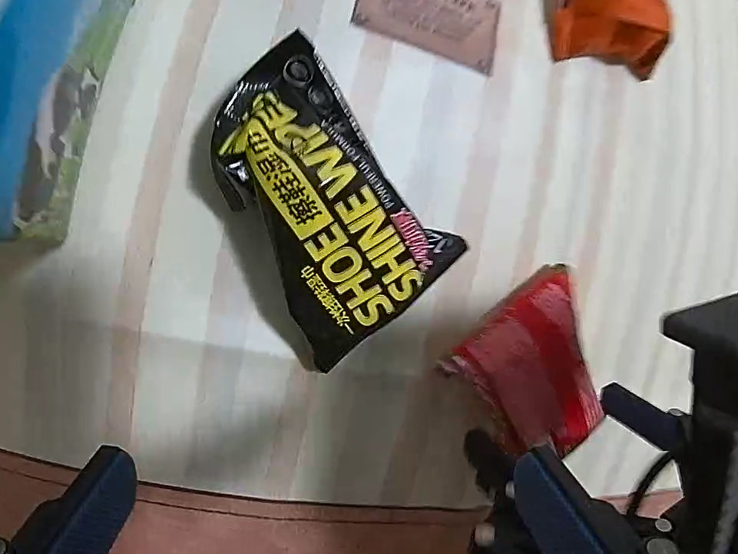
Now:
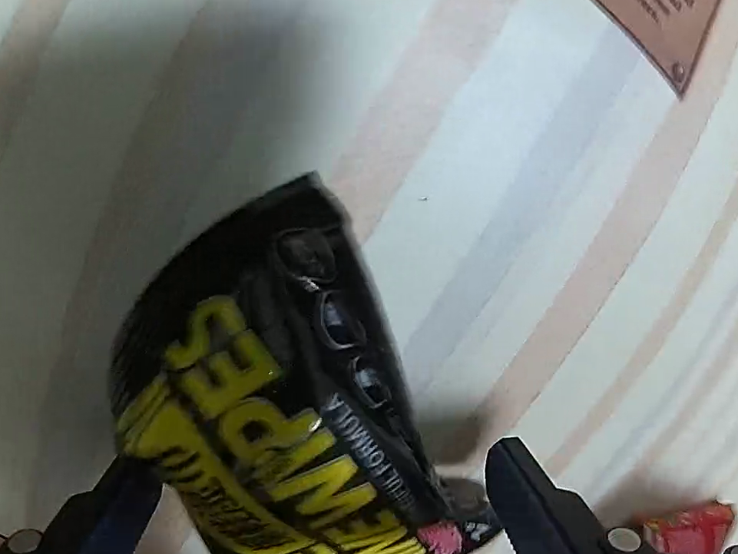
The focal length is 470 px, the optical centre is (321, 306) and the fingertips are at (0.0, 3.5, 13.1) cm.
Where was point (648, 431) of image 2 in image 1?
[566, 264]
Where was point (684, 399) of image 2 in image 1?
[582, 237]
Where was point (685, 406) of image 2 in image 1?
[586, 243]
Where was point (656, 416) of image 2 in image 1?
[566, 251]
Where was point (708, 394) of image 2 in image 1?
[601, 232]
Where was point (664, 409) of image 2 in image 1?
[569, 245]
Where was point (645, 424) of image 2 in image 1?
[560, 260]
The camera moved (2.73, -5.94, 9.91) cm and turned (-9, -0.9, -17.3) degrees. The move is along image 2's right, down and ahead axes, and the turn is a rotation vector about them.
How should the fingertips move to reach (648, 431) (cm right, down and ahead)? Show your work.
In image 1: (566, 264)
Lens distortion: too large to triangulate
Depth ≈ 14.0 cm
Right of the camera ≈ 12.2 cm
Down from the camera ≈ 4.7 cm
From the fingertips = (right, down, depth) - fingertips = (12.2, 4.7, 14.0) - (0.0, 3.5, 13.1) = (12.2, 1.2, 0.9) cm
Would the fingertips close on that exact spot? no
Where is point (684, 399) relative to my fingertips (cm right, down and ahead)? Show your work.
In image 1: (582, 237)
Lens distortion: too large to triangulate
Depth ≈ 13.6 cm
Right of the camera ≈ 13.8 cm
Down from the camera ≈ 3.5 cm
From the fingertips = (right, down, depth) - fingertips = (13.8, 3.5, 13.6) - (0.0, 3.5, 13.1) = (13.8, 0.0, 0.5) cm
Would the fingertips close on that exact spot? no
